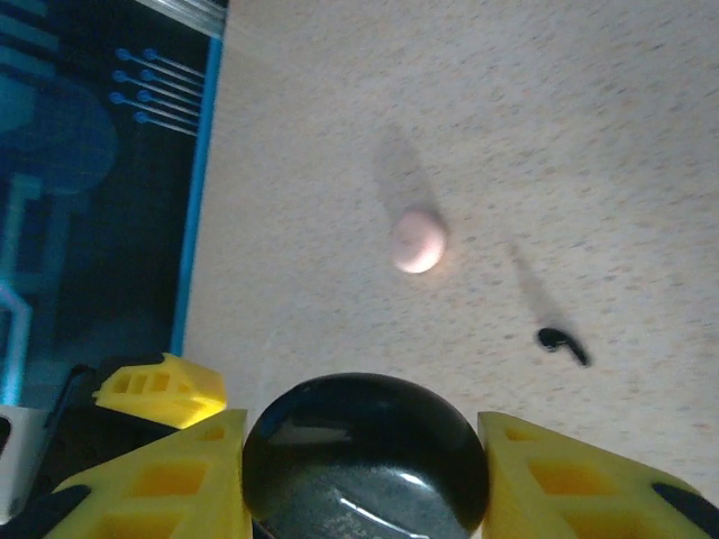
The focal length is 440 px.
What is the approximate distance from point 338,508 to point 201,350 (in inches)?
24.22

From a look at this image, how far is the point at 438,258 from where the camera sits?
335 millimetres

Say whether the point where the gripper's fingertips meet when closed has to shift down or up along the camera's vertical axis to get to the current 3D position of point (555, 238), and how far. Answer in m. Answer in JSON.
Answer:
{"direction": "up", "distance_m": 0.056}

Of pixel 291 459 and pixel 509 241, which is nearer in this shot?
pixel 291 459

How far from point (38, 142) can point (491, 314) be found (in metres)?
0.699

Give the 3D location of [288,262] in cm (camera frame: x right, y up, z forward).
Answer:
(-8.2, 1.3, 49.5)

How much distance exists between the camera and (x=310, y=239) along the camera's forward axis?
468mm

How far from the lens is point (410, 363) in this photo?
344 mm

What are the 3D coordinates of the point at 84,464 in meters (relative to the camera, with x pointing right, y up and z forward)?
(-0.137, -0.094, 0.215)

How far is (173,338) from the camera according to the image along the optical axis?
771 mm

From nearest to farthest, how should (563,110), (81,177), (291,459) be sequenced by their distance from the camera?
(291,459), (563,110), (81,177)

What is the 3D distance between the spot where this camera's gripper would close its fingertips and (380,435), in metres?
0.020

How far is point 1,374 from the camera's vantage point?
617 millimetres

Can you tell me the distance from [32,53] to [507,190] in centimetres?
72.2

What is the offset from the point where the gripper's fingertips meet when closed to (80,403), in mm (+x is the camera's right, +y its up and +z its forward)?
(-140, -30, 122)

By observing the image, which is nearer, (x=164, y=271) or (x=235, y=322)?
(x=235, y=322)

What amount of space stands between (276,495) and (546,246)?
0.242 metres

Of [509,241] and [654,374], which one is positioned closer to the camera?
[654,374]

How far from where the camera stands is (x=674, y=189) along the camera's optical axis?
22.6 centimetres

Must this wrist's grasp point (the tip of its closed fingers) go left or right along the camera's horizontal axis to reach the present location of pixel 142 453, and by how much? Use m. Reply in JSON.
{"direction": "left", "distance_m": 0.038}

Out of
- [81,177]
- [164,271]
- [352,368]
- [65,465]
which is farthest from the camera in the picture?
[164,271]

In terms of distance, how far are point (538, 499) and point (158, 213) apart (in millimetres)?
802

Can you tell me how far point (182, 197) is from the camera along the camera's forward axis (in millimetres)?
783

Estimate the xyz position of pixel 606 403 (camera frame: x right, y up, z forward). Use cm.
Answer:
(13.3, -7.1, 23.7)

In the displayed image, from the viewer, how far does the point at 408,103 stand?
1.255 feet

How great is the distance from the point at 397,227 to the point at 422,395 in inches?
10.60

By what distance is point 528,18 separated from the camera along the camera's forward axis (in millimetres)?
304
